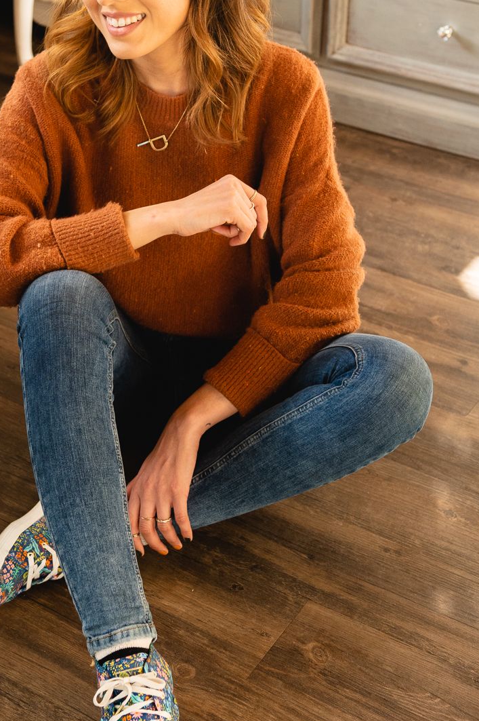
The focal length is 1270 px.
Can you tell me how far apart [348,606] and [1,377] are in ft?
2.42

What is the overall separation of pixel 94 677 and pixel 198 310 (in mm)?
479

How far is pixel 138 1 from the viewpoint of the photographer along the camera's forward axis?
1.46m

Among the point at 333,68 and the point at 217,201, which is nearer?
the point at 217,201

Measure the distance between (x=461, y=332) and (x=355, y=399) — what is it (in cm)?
80

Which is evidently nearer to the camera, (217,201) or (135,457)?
(217,201)

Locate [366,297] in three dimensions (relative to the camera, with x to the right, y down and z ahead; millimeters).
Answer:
(234, -117, 2358)

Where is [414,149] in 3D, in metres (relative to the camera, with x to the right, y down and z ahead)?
(0.39, -0.48, 2.87)

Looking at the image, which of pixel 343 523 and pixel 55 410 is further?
pixel 343 523

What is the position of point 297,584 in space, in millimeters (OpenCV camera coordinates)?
(76, 299, 1755)

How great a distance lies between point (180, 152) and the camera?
161 cm

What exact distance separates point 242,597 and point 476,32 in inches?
57.9

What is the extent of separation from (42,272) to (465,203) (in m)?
1.37

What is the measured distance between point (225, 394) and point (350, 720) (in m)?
0.41

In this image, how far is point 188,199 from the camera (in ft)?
4.89

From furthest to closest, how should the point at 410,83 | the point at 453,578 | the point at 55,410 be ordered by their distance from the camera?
the point at 410,83, the point at 453,578, the point at 55,410

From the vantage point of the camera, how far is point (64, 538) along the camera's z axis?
1.42m

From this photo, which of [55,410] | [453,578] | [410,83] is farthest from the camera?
[410,83]

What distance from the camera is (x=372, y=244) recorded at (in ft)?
8.23

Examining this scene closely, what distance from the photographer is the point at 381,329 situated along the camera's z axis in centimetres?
226

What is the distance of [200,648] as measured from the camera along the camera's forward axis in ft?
5.42

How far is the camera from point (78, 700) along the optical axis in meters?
1.58

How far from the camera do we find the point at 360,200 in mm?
2657
